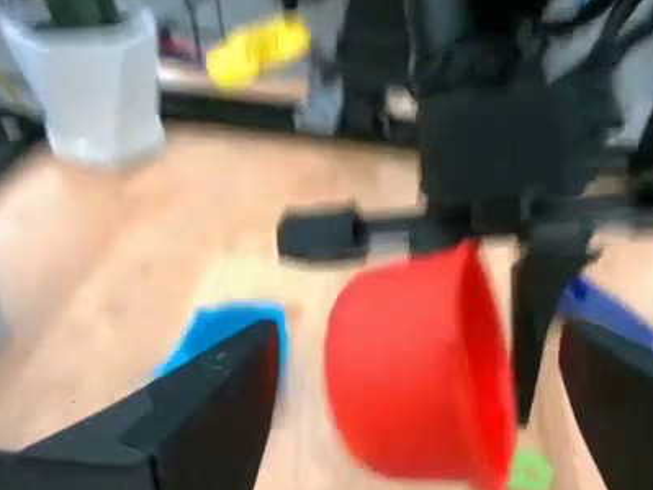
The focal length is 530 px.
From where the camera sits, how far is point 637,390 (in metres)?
0.075

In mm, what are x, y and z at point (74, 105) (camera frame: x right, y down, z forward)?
(-253, -140, 557)

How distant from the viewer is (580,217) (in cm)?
20.1

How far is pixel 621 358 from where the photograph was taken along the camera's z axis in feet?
0.265

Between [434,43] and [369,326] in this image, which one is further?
[434,43]

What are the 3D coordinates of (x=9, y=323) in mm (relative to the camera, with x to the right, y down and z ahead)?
(-244, 61, 426)

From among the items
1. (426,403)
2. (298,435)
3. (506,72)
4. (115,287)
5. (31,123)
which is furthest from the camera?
(31,123)

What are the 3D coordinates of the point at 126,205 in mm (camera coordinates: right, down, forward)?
(-200, -39, 552)

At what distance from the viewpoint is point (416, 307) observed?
0.494 feet

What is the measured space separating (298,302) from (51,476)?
0.411m

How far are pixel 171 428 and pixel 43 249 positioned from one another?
49.2 centimetres

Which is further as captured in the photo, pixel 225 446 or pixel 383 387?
pixel 383 387

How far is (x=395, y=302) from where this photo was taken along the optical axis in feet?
0.508

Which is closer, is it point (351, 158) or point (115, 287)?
point (115, 287)

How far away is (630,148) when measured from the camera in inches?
25.81

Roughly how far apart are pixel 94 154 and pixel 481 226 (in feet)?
1.644

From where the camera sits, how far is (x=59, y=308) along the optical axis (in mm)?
441

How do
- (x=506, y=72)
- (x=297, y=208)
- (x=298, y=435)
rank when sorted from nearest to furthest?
1. (x=506, y=72)
2. (x=298, y=435)
3. (x=297, y=208)

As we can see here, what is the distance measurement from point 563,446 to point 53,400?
35.5 cm

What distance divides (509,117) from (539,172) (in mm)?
19

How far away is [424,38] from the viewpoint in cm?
21.6

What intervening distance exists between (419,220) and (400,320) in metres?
0.077

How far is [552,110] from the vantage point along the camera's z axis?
15.0 cm
